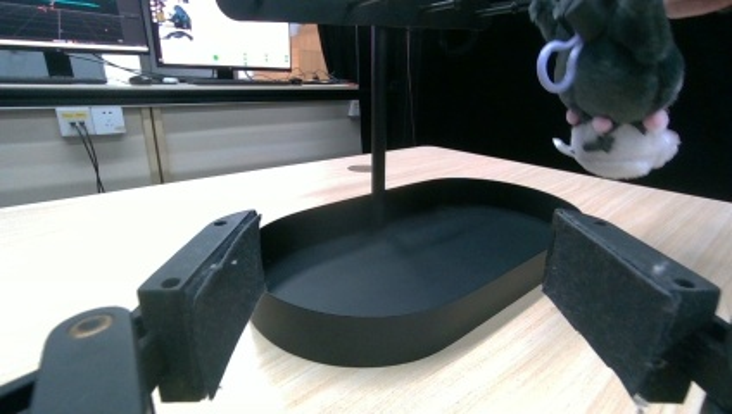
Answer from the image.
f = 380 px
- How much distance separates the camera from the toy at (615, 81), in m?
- 0.206 meters
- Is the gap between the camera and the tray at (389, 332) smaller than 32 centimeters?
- yes
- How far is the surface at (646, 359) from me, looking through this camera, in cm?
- 5.8 centimeters
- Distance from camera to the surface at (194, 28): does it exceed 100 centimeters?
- yes
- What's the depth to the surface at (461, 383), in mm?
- 177 millimeters
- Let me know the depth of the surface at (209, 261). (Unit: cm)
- 6.7 centimeters
